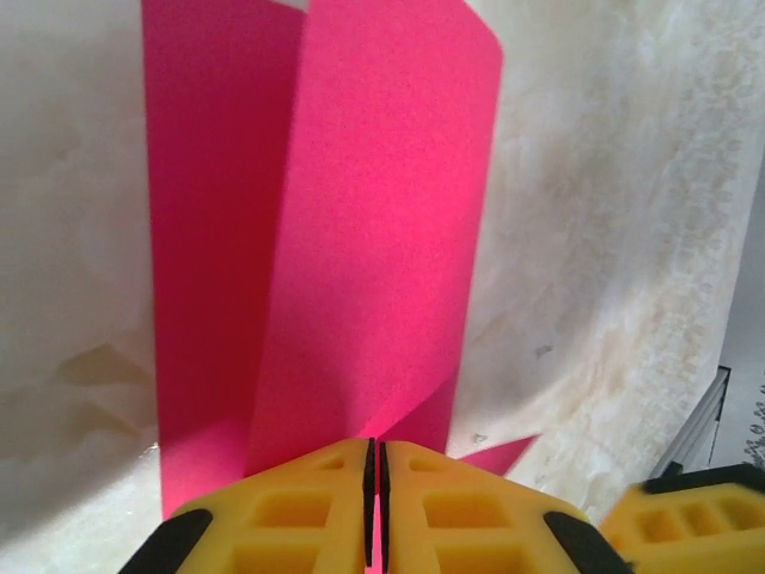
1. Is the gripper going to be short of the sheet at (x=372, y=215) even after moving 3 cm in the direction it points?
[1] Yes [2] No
[1] Yes
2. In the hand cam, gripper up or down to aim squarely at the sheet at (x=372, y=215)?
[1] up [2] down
[1] up
